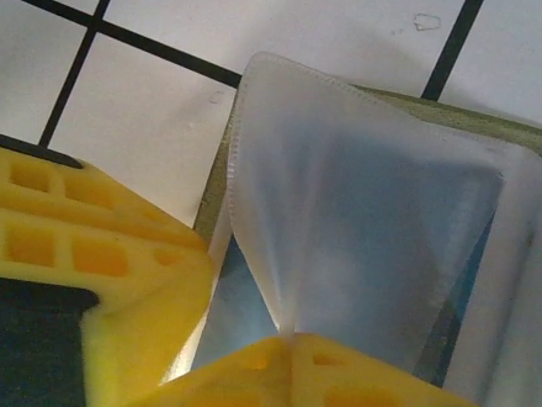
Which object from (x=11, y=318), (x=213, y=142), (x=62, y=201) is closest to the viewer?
(x=11, y=318)

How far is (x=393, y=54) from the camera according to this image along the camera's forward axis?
0.115 meters

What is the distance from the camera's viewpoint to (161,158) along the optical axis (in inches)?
5.29

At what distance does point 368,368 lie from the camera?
76 millimetres

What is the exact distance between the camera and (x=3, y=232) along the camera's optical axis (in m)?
0.079

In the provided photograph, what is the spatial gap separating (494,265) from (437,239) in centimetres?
1.2

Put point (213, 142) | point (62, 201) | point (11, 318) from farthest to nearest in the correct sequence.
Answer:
point (213, 142) > point (62, 201) > point (11, 318)

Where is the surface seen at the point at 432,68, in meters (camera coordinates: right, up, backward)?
(0.038, 0.032, -0.112)

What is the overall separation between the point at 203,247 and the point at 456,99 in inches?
2.63

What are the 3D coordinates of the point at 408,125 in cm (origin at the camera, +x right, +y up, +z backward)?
(3.0, 1.7, -10.4)

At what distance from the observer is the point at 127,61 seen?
14.0 centimetres

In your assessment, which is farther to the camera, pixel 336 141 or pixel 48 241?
pixel 336 141

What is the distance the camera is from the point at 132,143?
138 millimetres

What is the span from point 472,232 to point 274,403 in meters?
0.058

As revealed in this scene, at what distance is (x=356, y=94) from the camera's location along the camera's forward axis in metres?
0.111

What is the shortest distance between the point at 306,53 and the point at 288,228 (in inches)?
1.79

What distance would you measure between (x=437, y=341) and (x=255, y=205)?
50mm

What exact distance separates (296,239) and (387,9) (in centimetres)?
6.0

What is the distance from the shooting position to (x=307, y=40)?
12.3 centimetres

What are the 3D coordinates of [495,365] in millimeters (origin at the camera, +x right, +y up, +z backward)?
(46, -33, -99)

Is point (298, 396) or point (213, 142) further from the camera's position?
point (213, 142)

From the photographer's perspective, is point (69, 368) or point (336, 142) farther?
point (336, 142)

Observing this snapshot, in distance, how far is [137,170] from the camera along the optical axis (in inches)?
5.39
